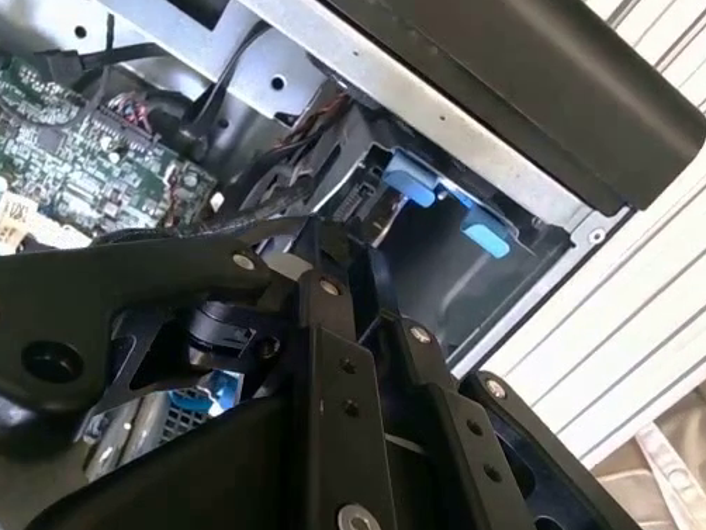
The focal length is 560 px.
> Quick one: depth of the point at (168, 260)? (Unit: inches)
About 3.8 in.
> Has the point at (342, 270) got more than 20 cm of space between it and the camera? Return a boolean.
False
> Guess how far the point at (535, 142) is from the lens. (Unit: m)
About 0.154 m.
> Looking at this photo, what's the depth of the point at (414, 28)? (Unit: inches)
About 5.4 in.
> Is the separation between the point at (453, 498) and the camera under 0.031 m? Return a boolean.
False
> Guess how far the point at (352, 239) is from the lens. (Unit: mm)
About 152 mm.
